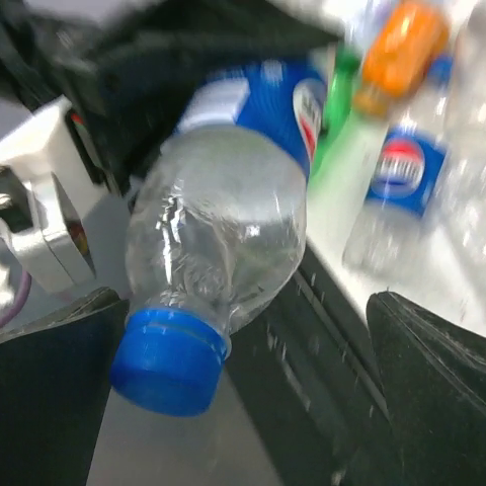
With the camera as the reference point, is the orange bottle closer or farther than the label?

Farther.

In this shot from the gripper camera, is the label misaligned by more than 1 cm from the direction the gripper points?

Yes.

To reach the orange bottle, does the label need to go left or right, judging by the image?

Right.

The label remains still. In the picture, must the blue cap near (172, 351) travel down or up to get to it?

Up.

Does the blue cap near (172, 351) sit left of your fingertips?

Yes.

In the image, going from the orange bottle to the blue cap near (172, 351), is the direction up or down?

Down.

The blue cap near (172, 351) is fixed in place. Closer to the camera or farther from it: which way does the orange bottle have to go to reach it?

Closer.

